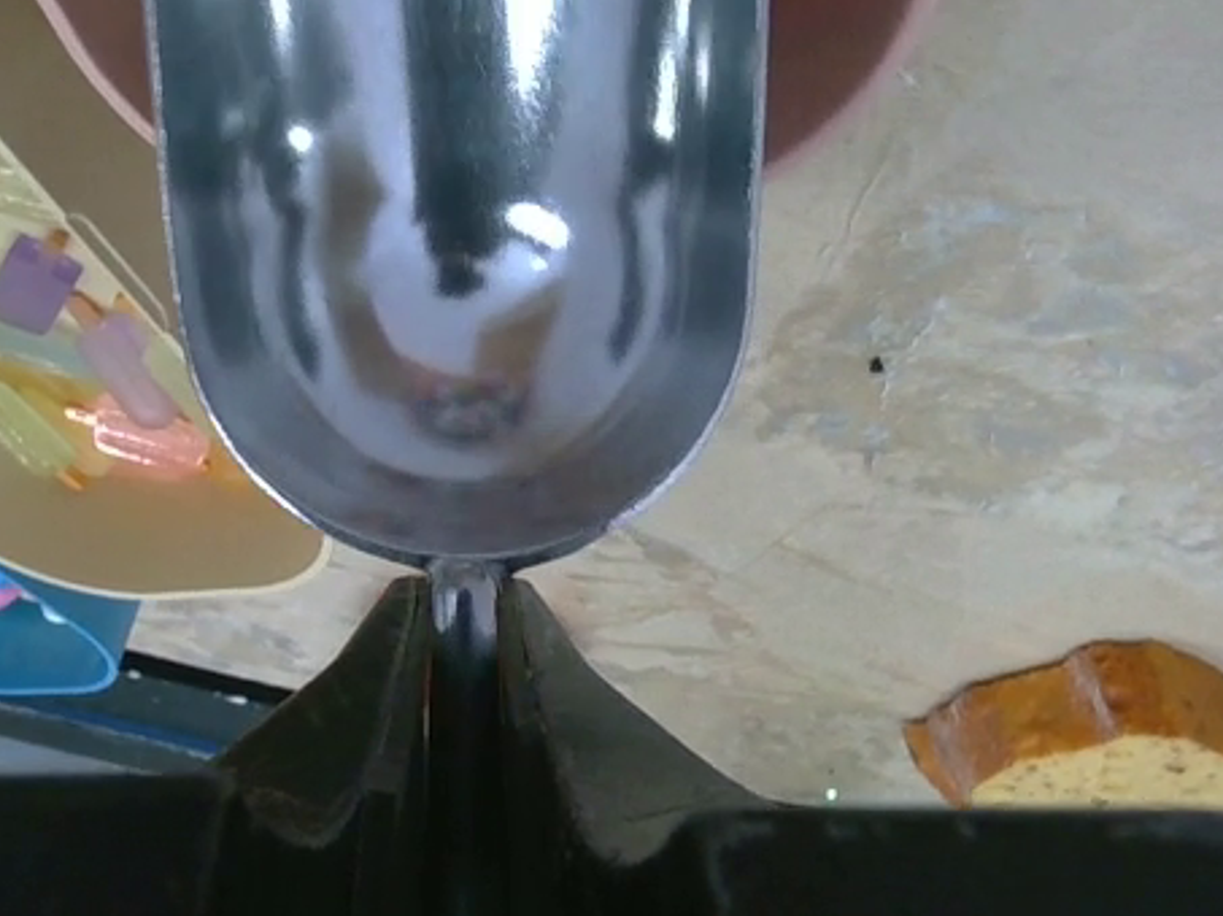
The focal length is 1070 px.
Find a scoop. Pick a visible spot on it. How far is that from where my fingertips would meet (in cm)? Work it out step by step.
Where the fingertips would meet: pixel (464, 566), depth ≈ 14.9 cm
Scoop: pixel (457, 9), depth ≈ 9.3 cm
Ahead = object depth - fingertip depth = 9.3 - 14.9 = -5.6 cm
Right of the fingertips ≈ 0.0 cm
Down from the fingertips ≈ -5.5 cm
Total distance = √(ahead² + right² + down²) = √((-5.6)² + 0.0² + (-5.5)²) = 7.8 cm
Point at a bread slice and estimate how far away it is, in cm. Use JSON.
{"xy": [1129, 725], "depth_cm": 27.3}
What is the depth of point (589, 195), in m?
0.100
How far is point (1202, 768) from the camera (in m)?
0.279
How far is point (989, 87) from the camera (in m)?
0.159
